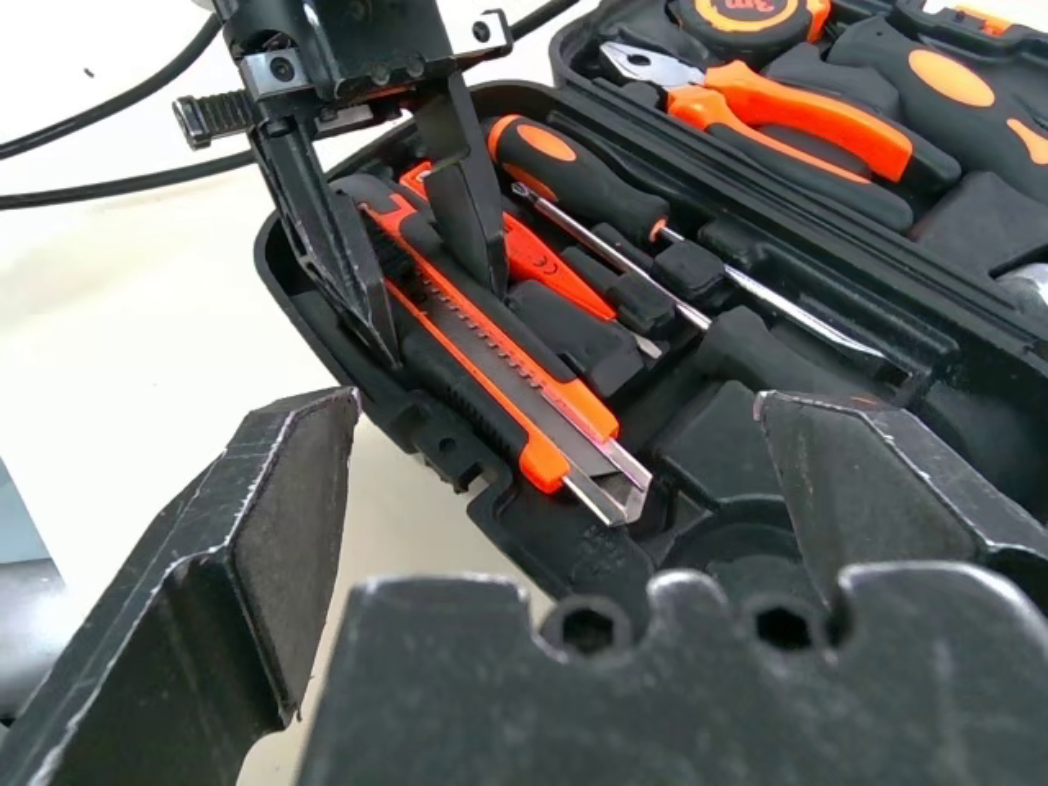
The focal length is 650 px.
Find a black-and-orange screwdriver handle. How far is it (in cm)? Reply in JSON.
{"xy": [533, 154], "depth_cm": 24.6}
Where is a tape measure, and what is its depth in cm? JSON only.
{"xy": [750, 31], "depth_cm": 27.3}
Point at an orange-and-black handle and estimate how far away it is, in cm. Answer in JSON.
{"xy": [966, 115], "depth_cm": 22.8}
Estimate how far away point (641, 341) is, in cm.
20.3
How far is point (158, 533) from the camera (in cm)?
6.1
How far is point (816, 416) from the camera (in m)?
0.086
